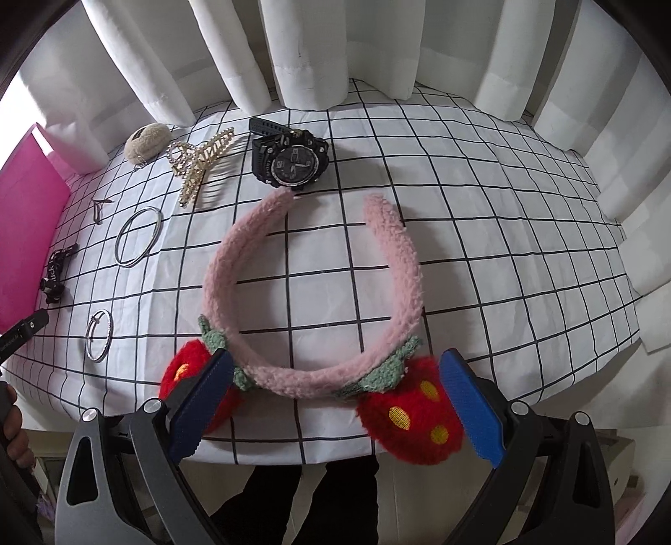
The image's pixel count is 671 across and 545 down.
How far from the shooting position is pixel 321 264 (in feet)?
0.61

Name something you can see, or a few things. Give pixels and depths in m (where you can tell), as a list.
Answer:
- beige fuzzy clip [147, 141]: 0.226 m
- large silver bangle [139, 237]
- white grid tablecloth [503, 252]: 0.186 m
- black watch [292, 157]: 0.185 m
- pink fuzzy headband [407, 279]: 0.153 m

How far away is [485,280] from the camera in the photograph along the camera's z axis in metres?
0.18

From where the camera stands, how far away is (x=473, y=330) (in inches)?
6.49

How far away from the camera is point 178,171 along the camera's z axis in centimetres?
21.9

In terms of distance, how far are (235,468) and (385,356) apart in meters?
0.90

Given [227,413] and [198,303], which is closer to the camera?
[227,413]

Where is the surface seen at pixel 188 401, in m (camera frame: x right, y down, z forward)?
(-0.051, 0.040, 0.072)

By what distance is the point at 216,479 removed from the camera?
0.66 m

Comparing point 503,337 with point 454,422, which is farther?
point 503,337

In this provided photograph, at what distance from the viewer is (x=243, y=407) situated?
15.0 cm

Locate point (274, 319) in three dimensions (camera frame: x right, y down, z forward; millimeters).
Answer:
(-43, 23, 173)

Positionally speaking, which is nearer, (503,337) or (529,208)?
(503,337)

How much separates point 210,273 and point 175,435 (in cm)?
11.7

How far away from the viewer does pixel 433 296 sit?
17.5cm

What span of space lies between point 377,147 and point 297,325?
0.620 feet

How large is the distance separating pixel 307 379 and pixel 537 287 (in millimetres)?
199

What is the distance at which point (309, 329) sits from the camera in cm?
17.0
